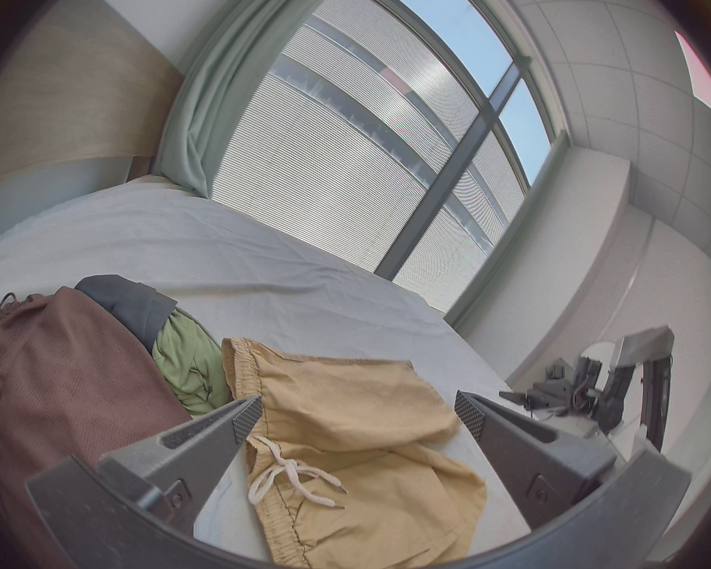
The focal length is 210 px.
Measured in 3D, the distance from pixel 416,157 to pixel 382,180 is 32.2 centimeters.
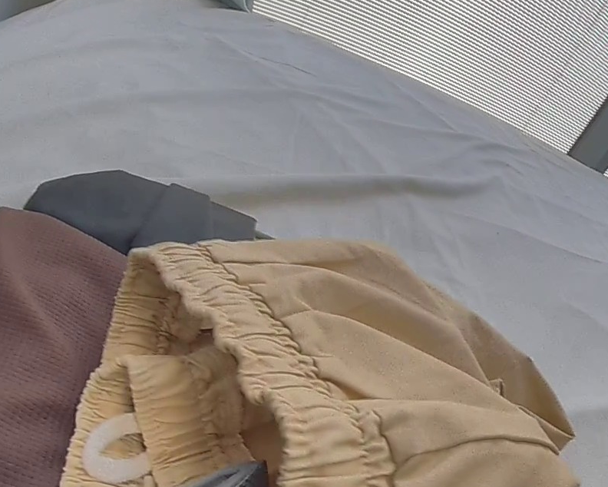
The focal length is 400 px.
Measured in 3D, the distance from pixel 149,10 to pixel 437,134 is 58.4 centimeters.
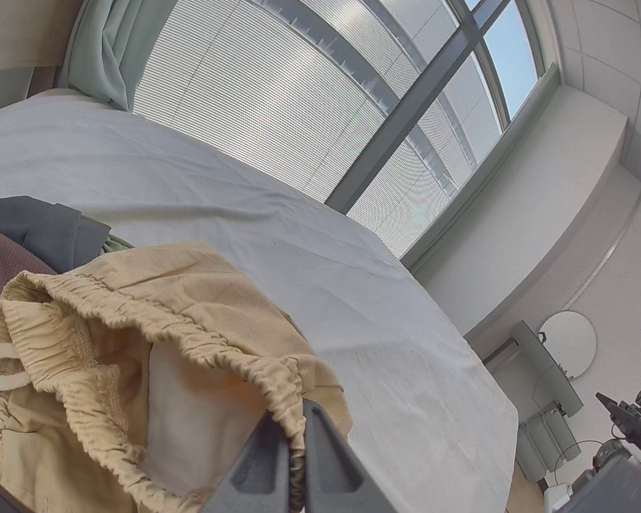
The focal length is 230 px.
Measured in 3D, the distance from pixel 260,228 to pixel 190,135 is 75.2 centimeters.
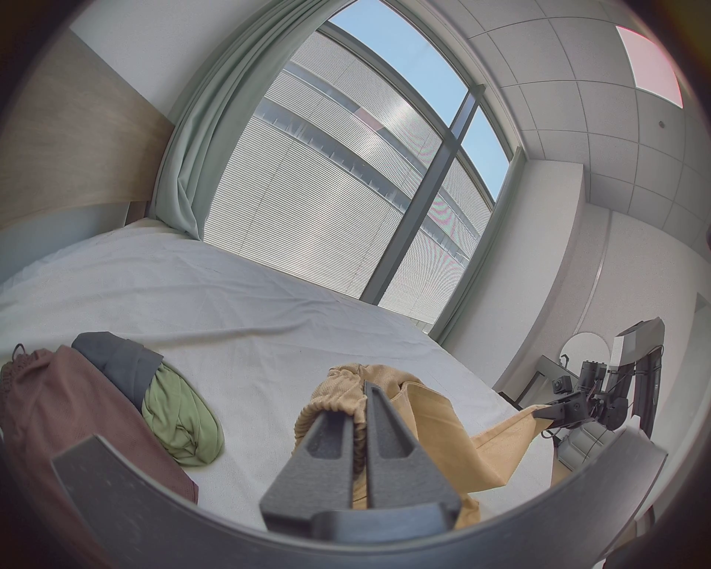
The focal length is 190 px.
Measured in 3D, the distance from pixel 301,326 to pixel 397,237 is 114.8 centimeters.
